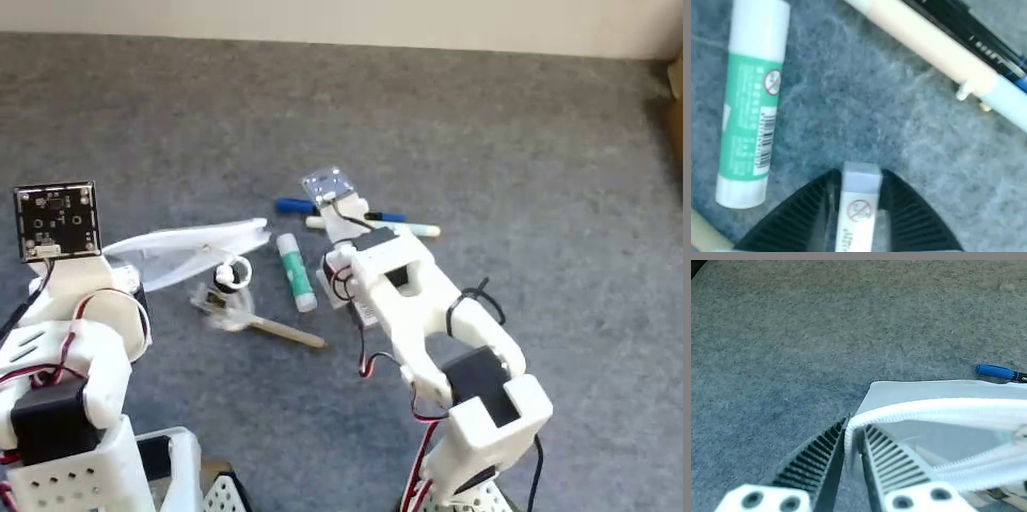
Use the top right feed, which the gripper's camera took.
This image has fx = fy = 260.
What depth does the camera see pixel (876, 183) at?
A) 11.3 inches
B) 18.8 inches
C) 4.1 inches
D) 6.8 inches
C)
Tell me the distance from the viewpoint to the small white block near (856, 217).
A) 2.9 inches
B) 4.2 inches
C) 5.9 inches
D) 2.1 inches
B)
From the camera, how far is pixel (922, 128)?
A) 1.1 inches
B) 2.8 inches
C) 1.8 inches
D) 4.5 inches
D)
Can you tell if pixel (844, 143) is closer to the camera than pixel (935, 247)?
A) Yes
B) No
B)
